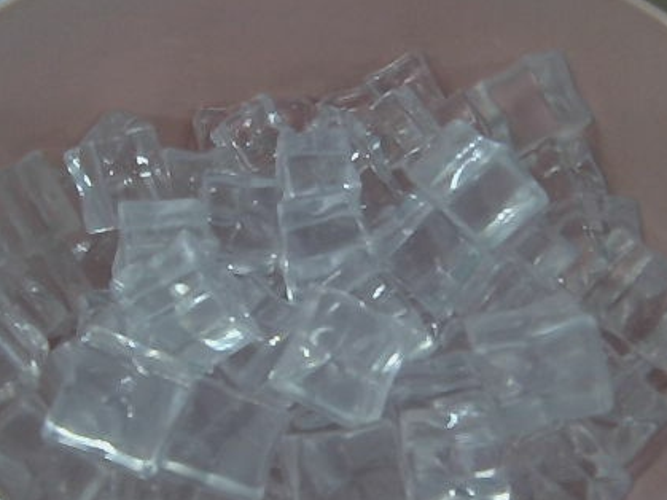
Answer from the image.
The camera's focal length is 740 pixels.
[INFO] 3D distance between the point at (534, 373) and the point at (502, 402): 0.9cm
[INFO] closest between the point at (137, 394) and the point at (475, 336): the point at (137, 394)
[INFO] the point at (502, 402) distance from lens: 15.9cm
